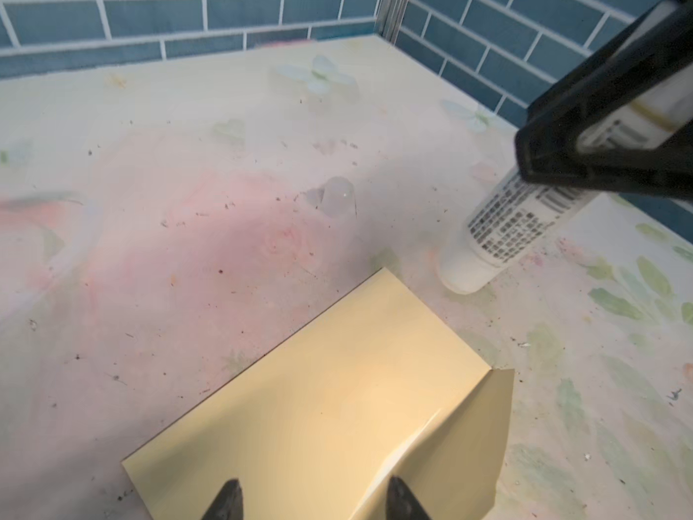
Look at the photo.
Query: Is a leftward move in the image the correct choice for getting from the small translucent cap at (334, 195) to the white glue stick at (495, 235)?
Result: no
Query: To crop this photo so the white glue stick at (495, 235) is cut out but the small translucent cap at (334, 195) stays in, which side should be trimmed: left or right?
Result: right
